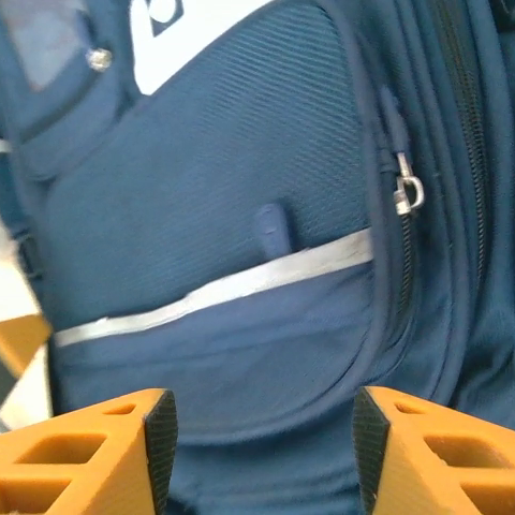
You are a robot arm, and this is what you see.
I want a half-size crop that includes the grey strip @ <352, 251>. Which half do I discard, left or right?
left

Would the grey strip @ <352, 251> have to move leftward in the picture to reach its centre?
yes

